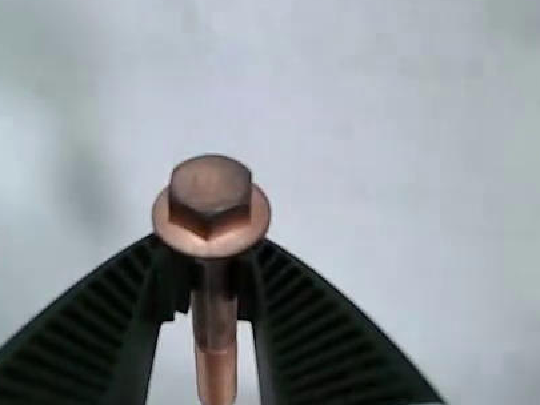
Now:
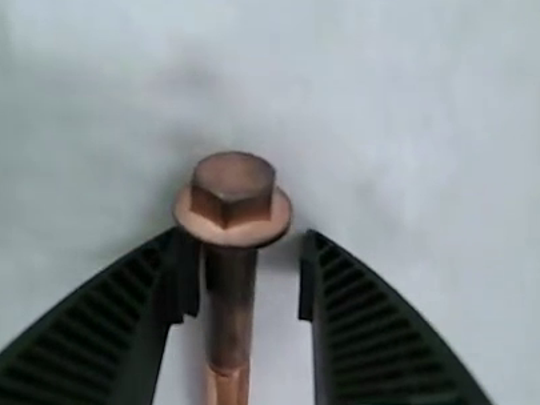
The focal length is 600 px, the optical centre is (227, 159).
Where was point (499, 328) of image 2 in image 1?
[282, 126]
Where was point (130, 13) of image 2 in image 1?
out of view
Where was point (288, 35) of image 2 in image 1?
out of view
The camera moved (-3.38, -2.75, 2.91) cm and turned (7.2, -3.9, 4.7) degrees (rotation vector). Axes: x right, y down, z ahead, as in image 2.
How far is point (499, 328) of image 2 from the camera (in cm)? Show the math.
Match in image 1: (282, 126)
Lens distortion: small
Corrected for the turn = (282, 126) rotated by (-7.2, 3.9, -4.7) degrees = (324, 195)
Parallax in x = 324 - 499 = -175 px
Pixels from centre = 324 - 227 = 97 px
Depth = (focal length * move right - pixels from centre * move ahead) / parallax = (600 * (-3.38) - 97 * 2.91) / (-175) = (-2028 - 282.27) / (-175) = -2310.27 / (-175) = 13.2 cm
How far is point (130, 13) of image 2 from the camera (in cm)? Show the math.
Match in image 1: out of view, so can't triangulate
Estimated depth: about 10.1 cm
